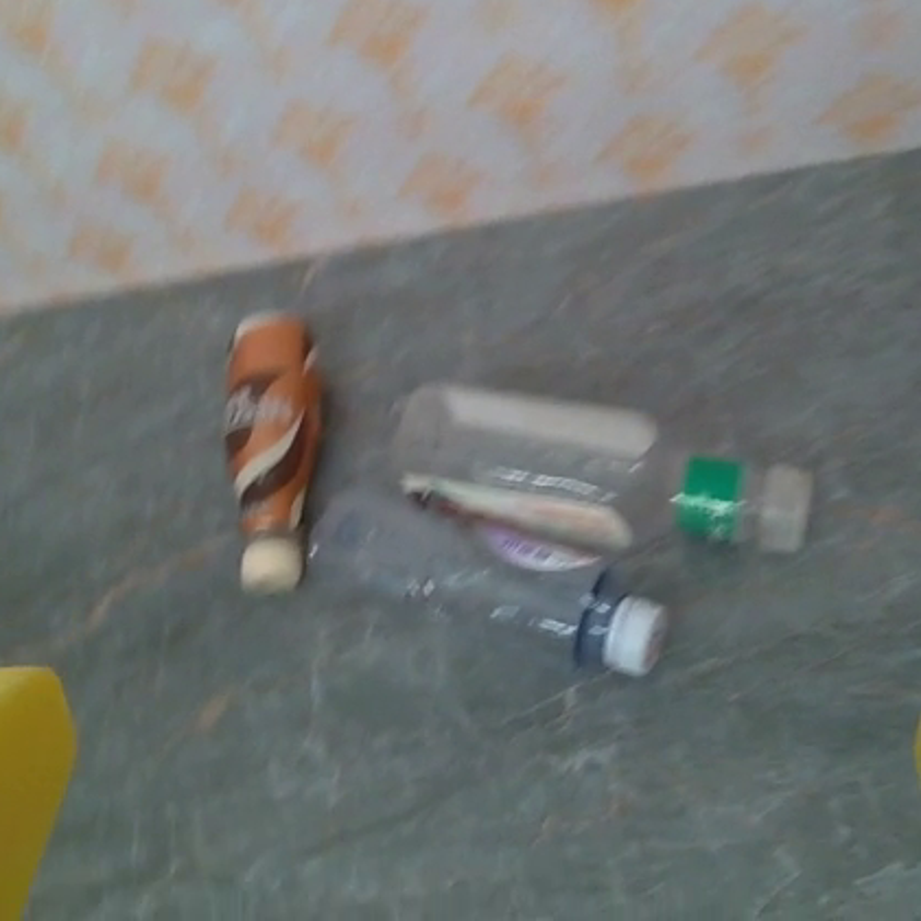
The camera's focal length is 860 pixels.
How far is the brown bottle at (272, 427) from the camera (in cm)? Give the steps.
Real size ≈ 16.9 cm
Edge pixels: (272, 313), (272, 591)
Apparent size = 591 - 313 = 278 px
Distance = focal length × real size / apparent size = 860 × 16.9 / 278 = 52.3 cm
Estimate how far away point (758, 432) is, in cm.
46.5
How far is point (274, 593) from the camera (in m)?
0.49
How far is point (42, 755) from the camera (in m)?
0.09
